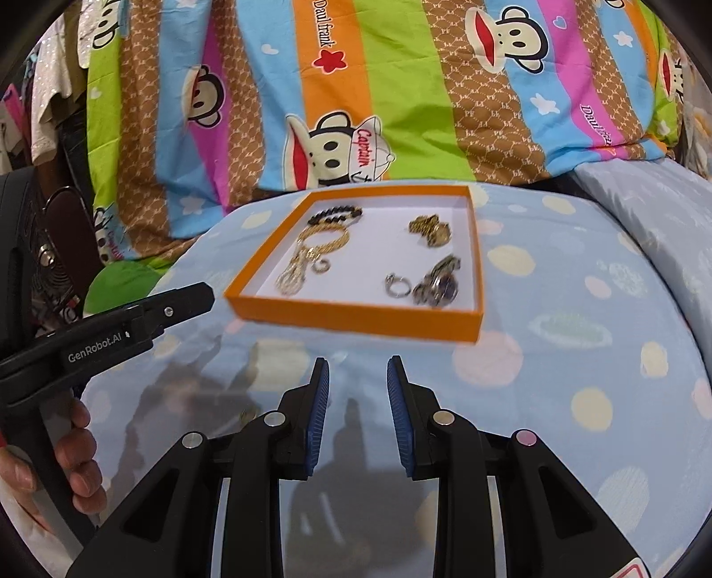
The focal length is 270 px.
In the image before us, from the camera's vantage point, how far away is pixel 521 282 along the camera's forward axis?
20.5cm

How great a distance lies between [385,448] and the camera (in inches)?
5.44

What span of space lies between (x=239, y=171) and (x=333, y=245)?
40.6 centimetres

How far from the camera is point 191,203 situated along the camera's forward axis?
54.9 centimetres

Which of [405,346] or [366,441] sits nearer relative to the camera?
[366,441]

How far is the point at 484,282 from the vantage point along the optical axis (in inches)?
8.42

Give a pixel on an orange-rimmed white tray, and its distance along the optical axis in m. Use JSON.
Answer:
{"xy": [356, 316], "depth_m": 0.189}

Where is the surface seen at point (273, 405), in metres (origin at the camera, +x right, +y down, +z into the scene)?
(-0.057, 0.072, 0.171)

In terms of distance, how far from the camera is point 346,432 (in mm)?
149

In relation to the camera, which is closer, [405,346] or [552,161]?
[405,346]

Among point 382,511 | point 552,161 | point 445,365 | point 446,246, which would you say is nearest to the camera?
point 382,511

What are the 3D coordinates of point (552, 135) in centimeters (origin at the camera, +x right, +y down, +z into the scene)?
(34.7, -29.2, 33.2)

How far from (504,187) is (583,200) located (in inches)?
5.30

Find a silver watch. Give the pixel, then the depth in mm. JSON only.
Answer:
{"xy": [438, 285], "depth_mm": 207}

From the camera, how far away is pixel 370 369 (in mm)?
177

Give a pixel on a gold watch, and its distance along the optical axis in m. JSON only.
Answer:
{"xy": [430, 231], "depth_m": 0.267}

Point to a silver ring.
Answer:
[397,285]

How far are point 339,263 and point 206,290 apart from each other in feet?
0.475

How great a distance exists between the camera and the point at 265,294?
0.259m

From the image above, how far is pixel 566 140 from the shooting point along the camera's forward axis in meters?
0.320

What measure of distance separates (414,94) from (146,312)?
52.1 cm
